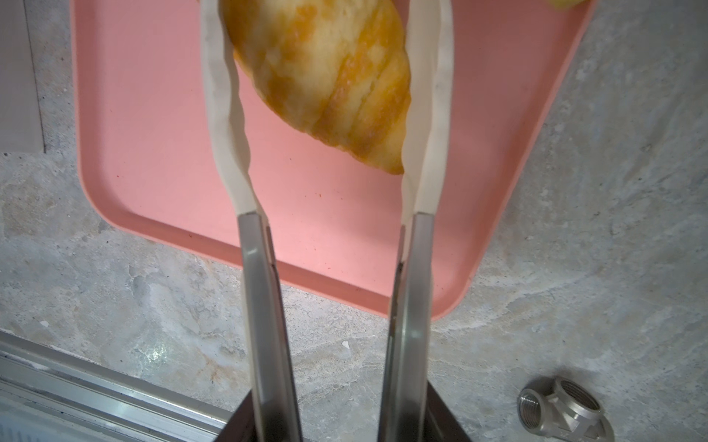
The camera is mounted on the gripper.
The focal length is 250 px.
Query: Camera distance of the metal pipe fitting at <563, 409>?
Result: approximately 16.4 centimeters
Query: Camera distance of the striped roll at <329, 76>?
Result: approximately 9.9 centimeters
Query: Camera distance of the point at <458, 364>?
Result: approximately 18.7 centimeters
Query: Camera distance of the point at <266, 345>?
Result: approximately 6.9 centimeters
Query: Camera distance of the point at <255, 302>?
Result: approximately 7.1 centimeters
